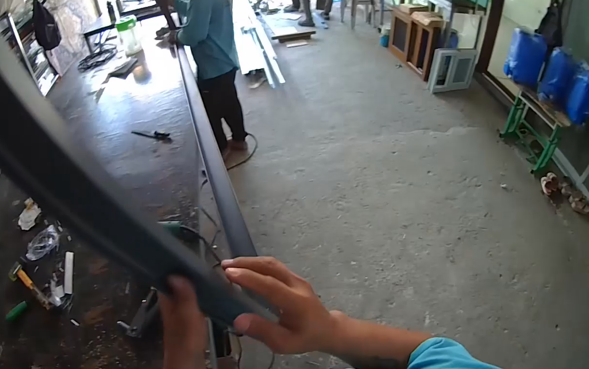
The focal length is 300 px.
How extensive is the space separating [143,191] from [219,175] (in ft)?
1.191

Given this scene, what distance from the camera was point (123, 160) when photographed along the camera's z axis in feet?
3.454

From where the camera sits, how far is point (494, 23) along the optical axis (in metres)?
2.306

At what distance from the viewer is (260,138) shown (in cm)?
222.6

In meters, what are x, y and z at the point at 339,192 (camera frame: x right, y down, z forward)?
(0.286, 0.050, 1.910)

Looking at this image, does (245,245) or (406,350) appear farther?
(245,245)

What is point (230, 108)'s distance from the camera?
187.6 cm

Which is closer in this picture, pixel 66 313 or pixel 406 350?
pixel 406 350

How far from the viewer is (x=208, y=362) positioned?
23.29 inches

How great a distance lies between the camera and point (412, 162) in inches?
80.73

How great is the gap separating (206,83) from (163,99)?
12.56 inches

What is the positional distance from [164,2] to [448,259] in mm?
2247

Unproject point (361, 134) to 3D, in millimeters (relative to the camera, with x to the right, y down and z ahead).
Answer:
(517, -379, 2243)

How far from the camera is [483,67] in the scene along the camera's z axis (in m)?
2.826

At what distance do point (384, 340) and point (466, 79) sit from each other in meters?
3.015

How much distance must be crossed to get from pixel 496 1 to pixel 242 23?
10.931 ft

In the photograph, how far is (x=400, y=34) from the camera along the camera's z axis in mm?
2843

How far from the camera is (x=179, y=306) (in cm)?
25.6

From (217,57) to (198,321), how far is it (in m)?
1.467

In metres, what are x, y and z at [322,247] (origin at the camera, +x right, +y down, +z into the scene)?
(0.155, 0.347, 1.628)
